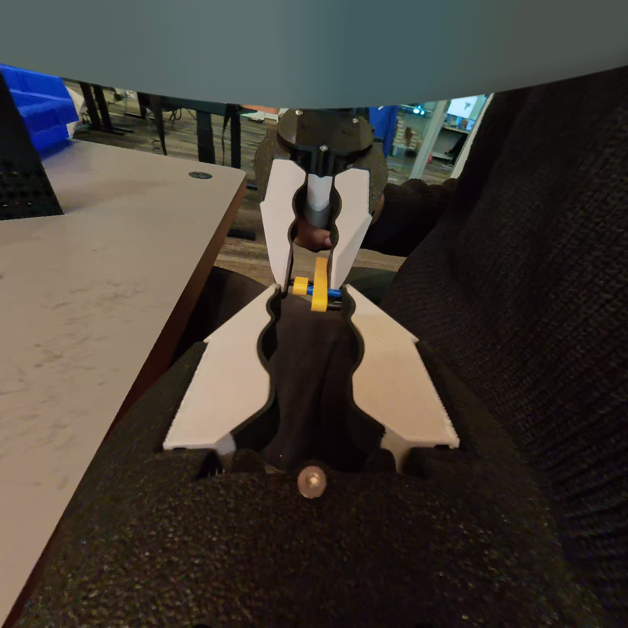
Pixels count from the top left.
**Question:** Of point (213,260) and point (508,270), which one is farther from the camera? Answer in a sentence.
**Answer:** The farther one is point (213,260).

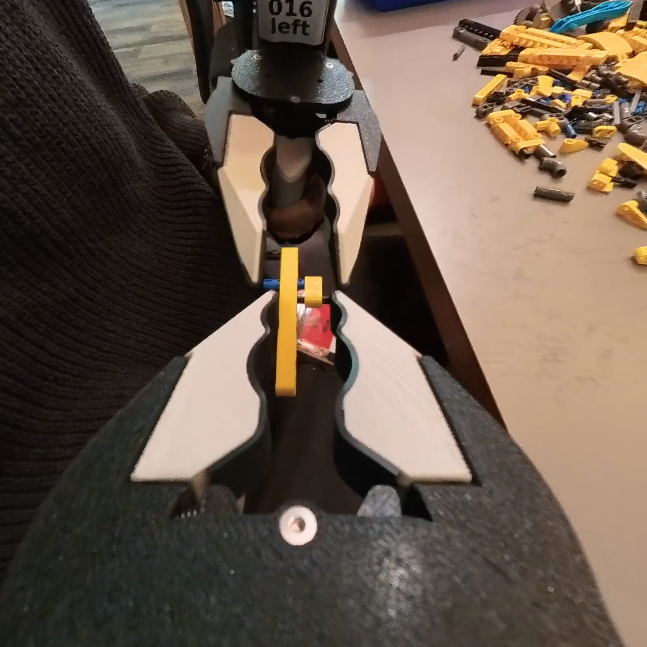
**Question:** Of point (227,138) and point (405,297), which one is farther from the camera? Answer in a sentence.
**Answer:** The farther one is point (405,297).

